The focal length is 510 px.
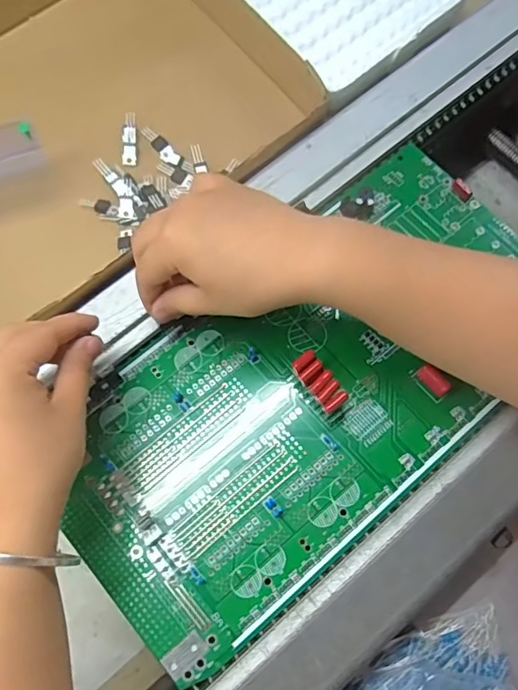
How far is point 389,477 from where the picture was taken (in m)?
0.309

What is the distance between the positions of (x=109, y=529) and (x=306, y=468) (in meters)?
0.127

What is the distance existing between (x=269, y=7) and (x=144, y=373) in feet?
1.017

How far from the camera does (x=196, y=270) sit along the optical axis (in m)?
0.284

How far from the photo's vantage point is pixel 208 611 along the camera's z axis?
28.6 centimetres

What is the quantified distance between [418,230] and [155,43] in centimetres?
26.2

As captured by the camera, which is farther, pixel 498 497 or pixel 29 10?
pixel 29 10

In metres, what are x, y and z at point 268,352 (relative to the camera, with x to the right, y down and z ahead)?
(0.007, 0.008, 0.346)

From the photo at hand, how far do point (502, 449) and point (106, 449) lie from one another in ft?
0.817

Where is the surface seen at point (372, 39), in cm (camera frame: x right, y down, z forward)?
(9.1, -23.4, 43.7)

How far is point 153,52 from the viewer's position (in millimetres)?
455

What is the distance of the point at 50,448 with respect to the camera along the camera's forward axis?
25.4 centimetres

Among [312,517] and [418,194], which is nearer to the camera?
[312,517]

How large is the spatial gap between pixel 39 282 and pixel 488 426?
0.319 meters

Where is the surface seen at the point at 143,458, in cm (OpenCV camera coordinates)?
(-7.3, 7.5, 32.5)

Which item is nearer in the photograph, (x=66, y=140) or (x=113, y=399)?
(x=113, y=399)

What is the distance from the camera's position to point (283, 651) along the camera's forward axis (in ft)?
0.859

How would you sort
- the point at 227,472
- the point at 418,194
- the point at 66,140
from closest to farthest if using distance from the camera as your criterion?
the point at 227,472, the point at 418,194, the point at 66,140

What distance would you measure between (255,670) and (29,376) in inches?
7.75

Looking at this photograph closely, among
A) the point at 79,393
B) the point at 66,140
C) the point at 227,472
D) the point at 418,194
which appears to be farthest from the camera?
the point at 66,140

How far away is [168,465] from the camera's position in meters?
0.322

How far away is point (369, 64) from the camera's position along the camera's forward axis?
0.426 metres

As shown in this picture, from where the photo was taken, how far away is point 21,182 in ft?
1.339
